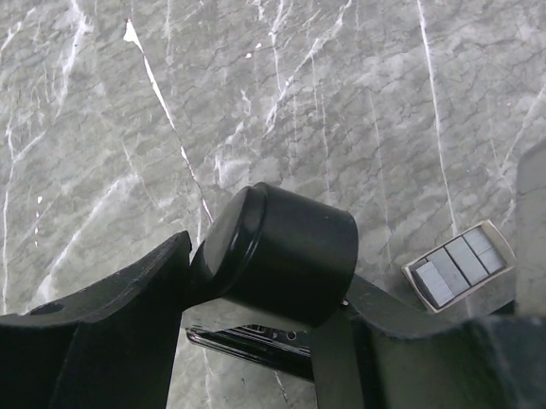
### I'd like the distance from the camera to the spot at (396, 269). (Unit: inches) Round it. Digits only.
9

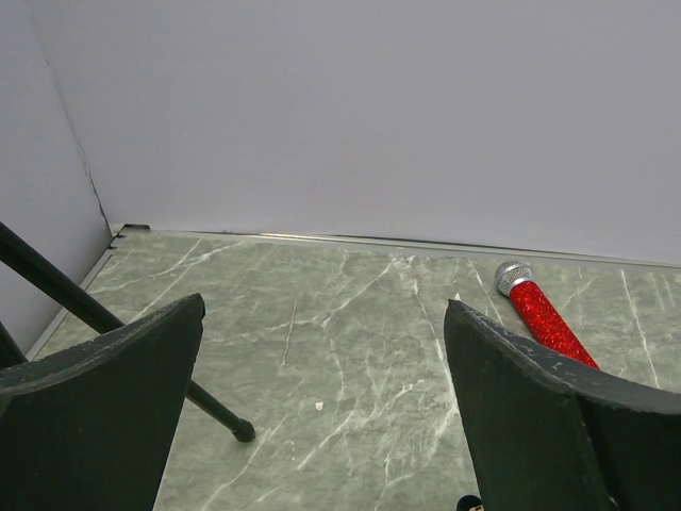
### I'd like the distance from the camera to the spot at (276, 157). (Unit: inches) Round it. Digits only.
24

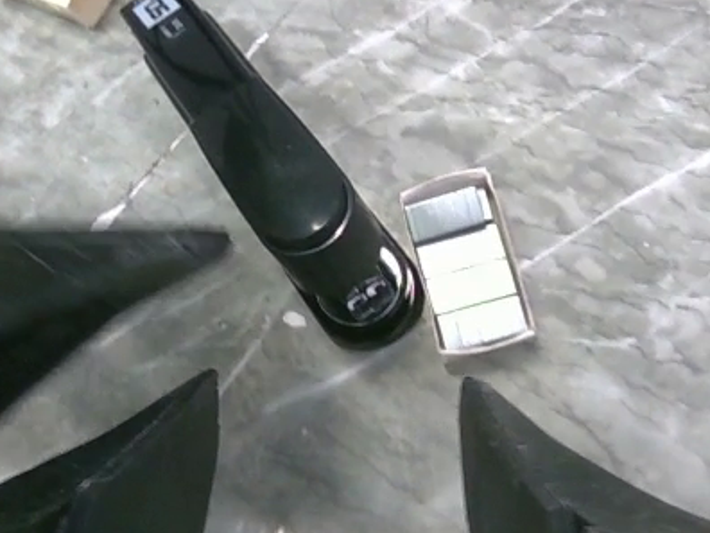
### I'd like the distance from the camera to the spot at (296, 381). (Unit: inches) Round it. Digits only.
9

